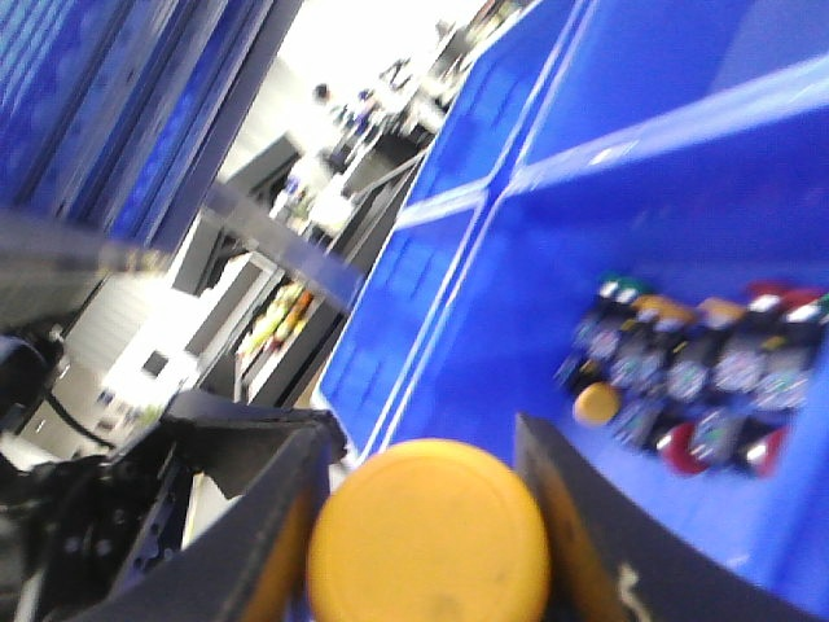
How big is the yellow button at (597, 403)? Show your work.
Actual size ≈ 4.2 cm
Edges: (580, 421), (613, 388)
Size in pixels = √((613 − 580)² + (421 − 388)²) = 47 px
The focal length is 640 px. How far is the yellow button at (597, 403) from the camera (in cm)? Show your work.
Depth = focal length × actual size / size in pixels = 640 × 4.2 / 47 = 57.2 cm
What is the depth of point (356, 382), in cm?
106.3
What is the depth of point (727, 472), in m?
0.450
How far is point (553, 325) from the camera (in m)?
0.648
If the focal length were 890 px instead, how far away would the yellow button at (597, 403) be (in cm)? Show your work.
Depth = focal length × actual size / size in pixels = 890 × 4.2 / 47 = 79.5 cm
